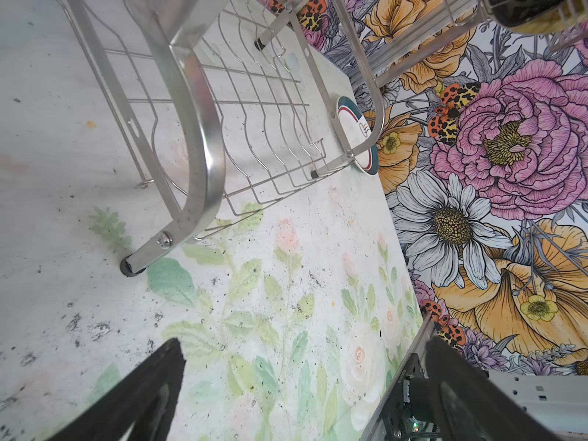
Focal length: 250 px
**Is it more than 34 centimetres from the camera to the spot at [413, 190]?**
Yes

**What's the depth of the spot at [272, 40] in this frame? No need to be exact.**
Around 46 centimetres.

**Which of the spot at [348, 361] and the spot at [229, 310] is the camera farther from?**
The more distant is the spot at [348, 361].

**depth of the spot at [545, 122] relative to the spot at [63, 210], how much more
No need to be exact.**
Close to 35 centimetres.

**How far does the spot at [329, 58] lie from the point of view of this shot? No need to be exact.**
Estimated at 72 centimetres.

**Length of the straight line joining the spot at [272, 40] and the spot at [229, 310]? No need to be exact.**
It's about 45 centimetres.

